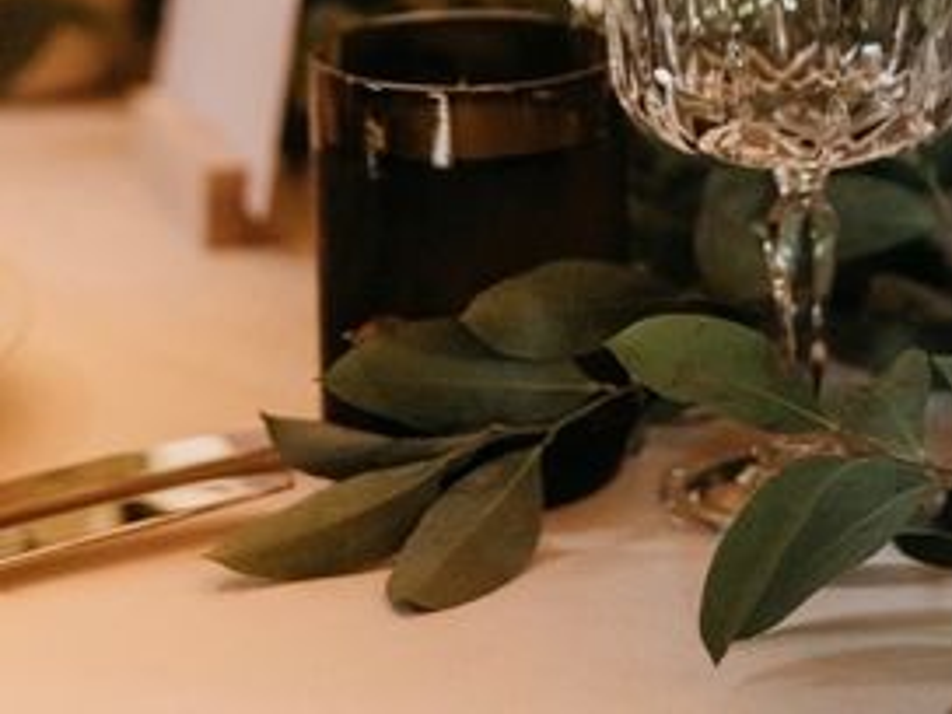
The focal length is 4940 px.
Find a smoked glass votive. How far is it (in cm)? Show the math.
Pixel: (456, 162)
Edges: (320, 267), (603, 47)
Apparent size = √((603 - 320)² + (267 - 47)²) = 358 px
True size ≈ 8.5 cm
Distance from the camera = focal length × true size / apparent size = 4940 × 8.5 / 358 = 117.3 cm
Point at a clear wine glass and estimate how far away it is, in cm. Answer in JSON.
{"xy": [799, 71], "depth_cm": 111.8}
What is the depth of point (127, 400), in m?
1.220
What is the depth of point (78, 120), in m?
1.461
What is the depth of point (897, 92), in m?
1.121
